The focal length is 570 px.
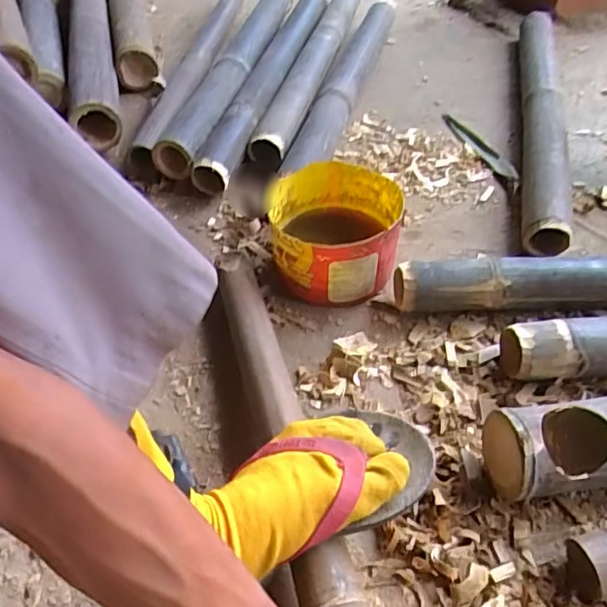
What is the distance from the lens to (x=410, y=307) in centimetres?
61.1

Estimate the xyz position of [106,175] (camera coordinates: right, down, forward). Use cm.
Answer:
(-10.1, -6.5, 29.2)

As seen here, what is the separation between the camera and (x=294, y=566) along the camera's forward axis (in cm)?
41.4

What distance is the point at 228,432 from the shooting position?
0.551 metres

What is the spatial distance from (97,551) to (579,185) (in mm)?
714

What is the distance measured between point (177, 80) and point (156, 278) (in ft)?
2.189

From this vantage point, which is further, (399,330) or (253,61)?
(253,61)

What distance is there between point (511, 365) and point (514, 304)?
3.09 inches

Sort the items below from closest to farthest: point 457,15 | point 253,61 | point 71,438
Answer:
point 71,438 → point 253,61 → point 457,15

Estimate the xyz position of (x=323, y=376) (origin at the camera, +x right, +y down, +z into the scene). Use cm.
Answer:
(2.1, 7.4, 58.5)

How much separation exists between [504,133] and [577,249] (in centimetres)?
22.0

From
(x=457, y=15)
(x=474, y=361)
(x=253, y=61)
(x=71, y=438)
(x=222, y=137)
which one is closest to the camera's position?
(x=71, y=438)

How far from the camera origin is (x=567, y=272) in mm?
599

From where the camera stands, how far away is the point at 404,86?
3.052 ft

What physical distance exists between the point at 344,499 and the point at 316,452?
0.137ft

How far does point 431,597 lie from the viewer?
45.3 cm

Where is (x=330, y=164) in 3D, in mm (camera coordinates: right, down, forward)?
(32, -163, 672)

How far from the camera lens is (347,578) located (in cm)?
40.9

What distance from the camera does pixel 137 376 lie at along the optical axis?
0.331 metres

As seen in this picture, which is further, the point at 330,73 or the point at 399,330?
the point at 330,73

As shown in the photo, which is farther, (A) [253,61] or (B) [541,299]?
(A) [253,61]

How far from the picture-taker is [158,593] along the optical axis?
0.264 m

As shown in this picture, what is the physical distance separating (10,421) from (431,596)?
14.30 inches
